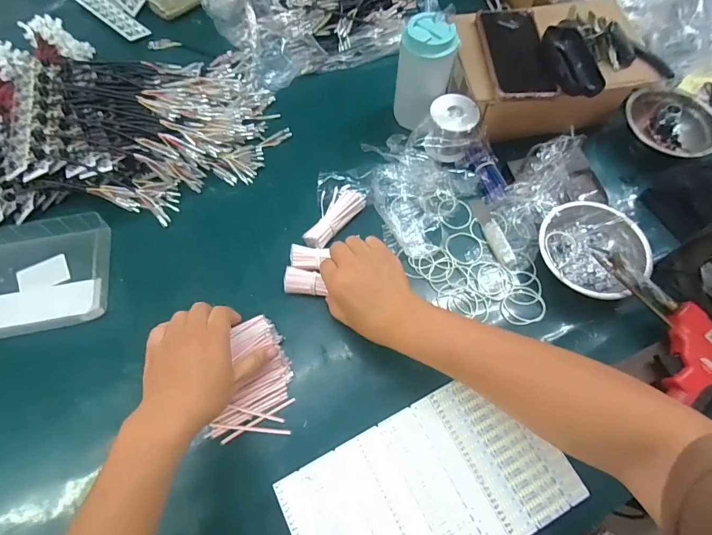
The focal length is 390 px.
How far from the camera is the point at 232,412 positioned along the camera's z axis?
1.389 ft

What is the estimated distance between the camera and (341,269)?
39.9 cm

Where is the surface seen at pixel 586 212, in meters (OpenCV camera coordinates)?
(0.288, -0.068, 0.490)

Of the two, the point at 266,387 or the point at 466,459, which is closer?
the point at 466,459

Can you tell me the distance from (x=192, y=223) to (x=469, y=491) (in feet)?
1.48

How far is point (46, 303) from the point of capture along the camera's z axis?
0.47 m

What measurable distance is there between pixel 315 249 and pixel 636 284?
1.208 feet

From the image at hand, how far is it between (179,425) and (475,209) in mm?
427

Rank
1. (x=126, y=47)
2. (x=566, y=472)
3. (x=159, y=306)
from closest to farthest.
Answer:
1. (x=566, y=472)
2. (x=159, y=306)
3. (x=126, y=47)

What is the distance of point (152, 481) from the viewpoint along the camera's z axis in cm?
29.2

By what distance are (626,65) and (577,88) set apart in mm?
96

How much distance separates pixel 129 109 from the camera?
532 millimetres

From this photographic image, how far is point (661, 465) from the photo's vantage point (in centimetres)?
26.7

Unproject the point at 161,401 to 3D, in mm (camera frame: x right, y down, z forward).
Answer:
(-161, 111, 328)

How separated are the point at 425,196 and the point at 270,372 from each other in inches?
11.91

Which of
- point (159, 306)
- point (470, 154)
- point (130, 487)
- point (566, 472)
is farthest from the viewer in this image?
point (470, 154)

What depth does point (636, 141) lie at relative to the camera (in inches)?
21.97

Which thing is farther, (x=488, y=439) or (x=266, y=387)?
(x=266, y=387)

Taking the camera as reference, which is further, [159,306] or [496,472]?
[159,306]

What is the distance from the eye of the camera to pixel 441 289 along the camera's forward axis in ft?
1.60

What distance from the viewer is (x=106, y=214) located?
0.52m

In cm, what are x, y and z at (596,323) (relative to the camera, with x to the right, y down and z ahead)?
(29.1, 6.7, 47.4)

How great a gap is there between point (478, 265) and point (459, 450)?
0.22 meters
